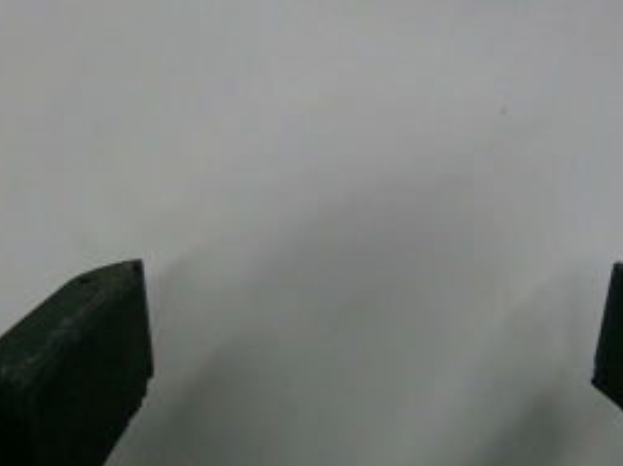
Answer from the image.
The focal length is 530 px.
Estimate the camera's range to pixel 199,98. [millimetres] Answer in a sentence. From where the picture was taken, pixel 199,98 is about 152 millimetres away.
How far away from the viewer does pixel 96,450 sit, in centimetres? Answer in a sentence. The depth of pixel 96,450 is 7.4 centimetres.
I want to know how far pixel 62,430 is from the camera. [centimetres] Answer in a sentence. The estimated depth of pixel 62,430 from the camera is 6.7 centimetres.
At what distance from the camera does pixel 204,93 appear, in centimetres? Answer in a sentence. Pixel 204,93 sits 15.3 centimetres from the camera.
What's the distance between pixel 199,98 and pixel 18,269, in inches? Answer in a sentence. distance from pixel 199,98 to pixel 18,269 is roughly 2.6 inches
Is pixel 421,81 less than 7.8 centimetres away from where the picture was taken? no
